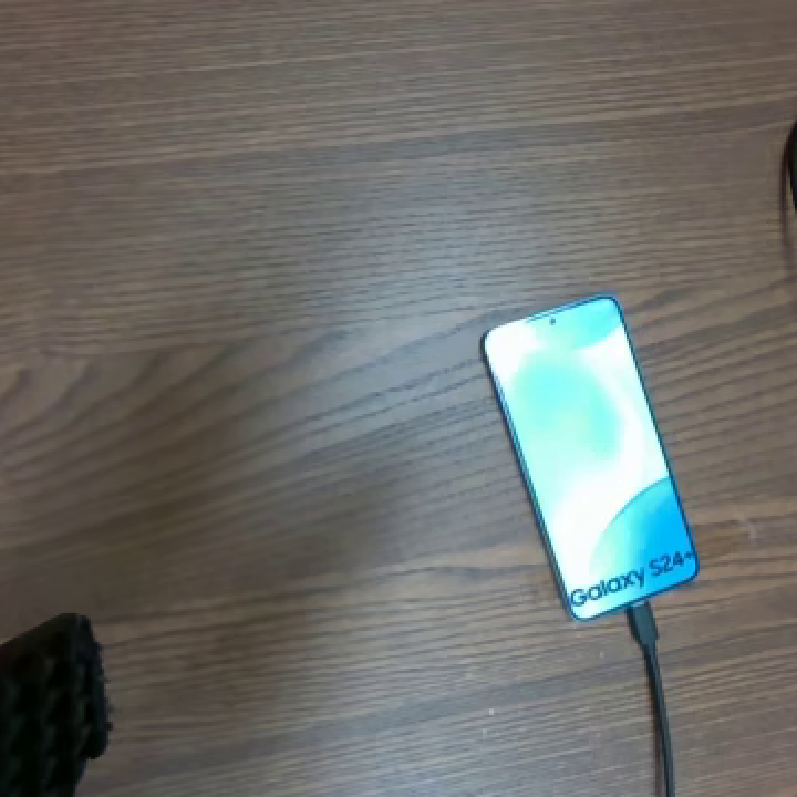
fingertip plane to the phone at pixel [563, 366] - 11 inches
the phone at pixel [563, 366] sideways distance from gripper - right 2 inches
